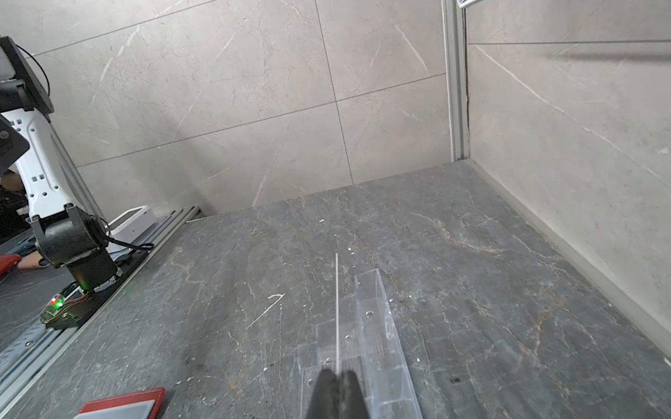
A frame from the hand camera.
What's the z-distance of the point at (285,119) from the camera? Answer in metres. A rough figure will do. Reply in plain English. -> Approximately 0.78 m.
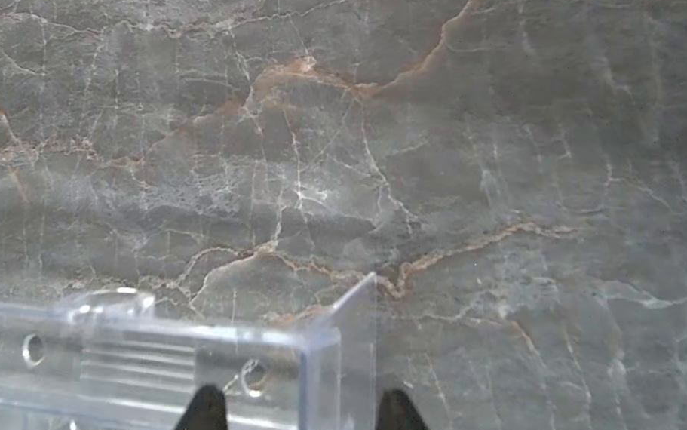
What's the z-distance of the point at (289,56) from the camera? Answer in metres. A rough figure will do. Reply in plain English. -> Approximately 0.19 m.
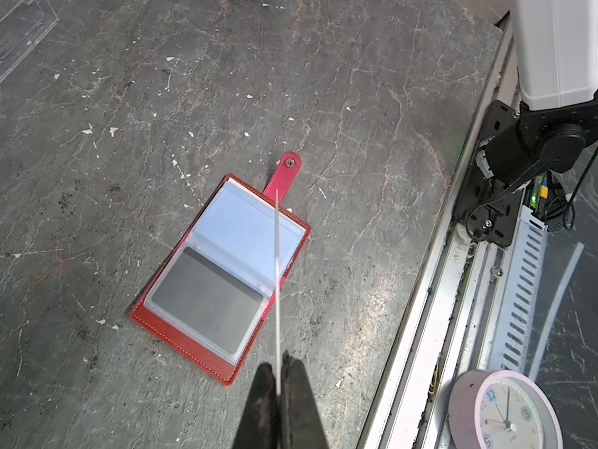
What's the z-distance of the point at (356,275) from the camera? Answer in metres. A rough figure will do. Reply in plain English. -> Approximately 0.38 m.
